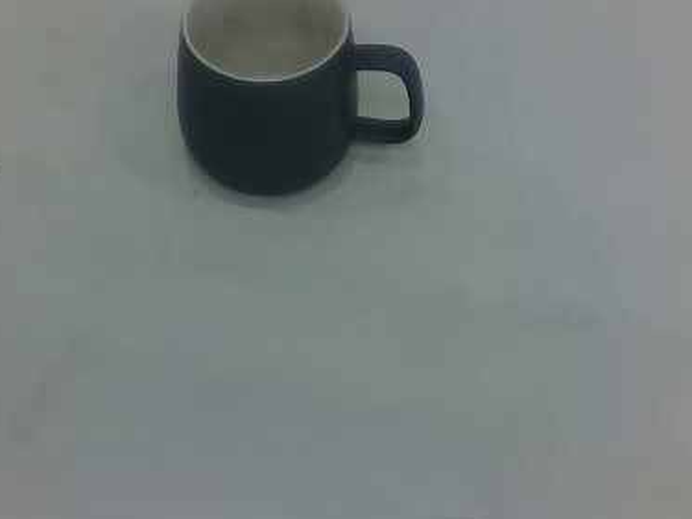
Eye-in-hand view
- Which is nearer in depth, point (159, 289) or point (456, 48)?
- point (159, 289)
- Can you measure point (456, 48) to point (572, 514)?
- approximately 284 millimetres
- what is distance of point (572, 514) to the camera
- approximately 500 millimetres
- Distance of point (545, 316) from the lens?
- approximately 557 millimetres
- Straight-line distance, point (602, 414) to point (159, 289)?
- approximately 222 millimetres
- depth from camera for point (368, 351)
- approximately 543 millimetres
